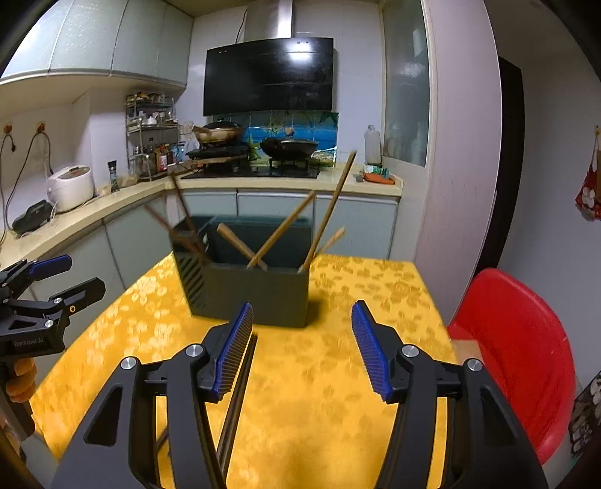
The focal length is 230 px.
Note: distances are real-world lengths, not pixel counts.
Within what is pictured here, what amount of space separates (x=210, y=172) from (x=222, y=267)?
1031 millimetres

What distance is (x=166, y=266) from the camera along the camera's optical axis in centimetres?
51.6

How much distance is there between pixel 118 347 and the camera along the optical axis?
10.82 inches

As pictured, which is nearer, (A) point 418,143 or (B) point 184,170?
(A) point 418,143

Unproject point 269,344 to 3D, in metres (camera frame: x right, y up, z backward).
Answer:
(-0.045, -0.144, -0.328)

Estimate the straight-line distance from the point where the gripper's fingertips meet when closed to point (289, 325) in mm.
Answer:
245

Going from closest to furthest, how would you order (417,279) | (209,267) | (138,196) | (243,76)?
(209,267), (417,279), (138,196), (243,76)

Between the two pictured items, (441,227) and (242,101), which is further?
(242,101)

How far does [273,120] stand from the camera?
4.430ft

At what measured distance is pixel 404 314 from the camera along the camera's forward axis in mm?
385

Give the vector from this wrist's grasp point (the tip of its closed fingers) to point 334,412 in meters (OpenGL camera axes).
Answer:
(0.041, -0.161, -0.099)

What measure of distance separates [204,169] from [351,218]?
2.936 ft

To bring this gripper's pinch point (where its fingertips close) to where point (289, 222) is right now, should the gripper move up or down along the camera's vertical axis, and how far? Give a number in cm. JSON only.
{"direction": "up", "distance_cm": 6.6}

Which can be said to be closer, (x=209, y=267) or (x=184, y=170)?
(x=209, y=267)

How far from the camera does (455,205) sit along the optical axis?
0.67m

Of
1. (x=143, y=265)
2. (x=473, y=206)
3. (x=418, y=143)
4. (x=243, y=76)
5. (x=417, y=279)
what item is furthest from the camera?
(x=243, y=76)

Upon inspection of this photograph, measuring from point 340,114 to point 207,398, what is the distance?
1.55m

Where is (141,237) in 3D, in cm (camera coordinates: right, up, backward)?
(-76.7, 5.8, -93.3)

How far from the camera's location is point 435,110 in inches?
21.60

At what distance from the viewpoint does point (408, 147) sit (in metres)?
0.87

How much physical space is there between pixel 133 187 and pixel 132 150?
1.133 ft

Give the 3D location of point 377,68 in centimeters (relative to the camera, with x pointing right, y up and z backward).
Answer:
(50.5, 117.6, -110.1)

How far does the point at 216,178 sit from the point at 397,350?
1.14 meters

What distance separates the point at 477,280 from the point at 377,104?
3.998 feet

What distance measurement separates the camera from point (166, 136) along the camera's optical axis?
131.8 centimetres

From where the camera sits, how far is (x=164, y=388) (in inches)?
2.43

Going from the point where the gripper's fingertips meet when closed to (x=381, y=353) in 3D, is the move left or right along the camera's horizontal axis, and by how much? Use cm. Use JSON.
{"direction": "right", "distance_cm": 2.9}
